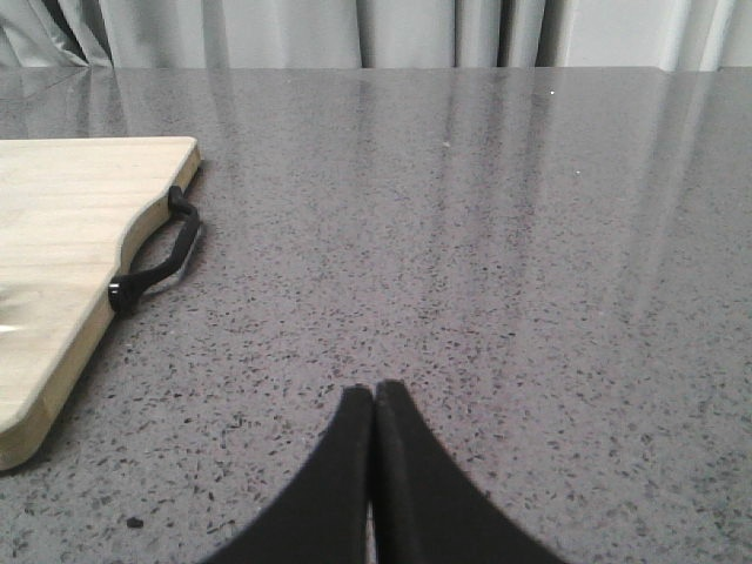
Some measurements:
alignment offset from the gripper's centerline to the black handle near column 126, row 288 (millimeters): left: 108, down: 24
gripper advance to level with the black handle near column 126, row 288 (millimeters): 132
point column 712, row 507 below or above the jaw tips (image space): below
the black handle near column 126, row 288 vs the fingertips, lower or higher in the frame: higher
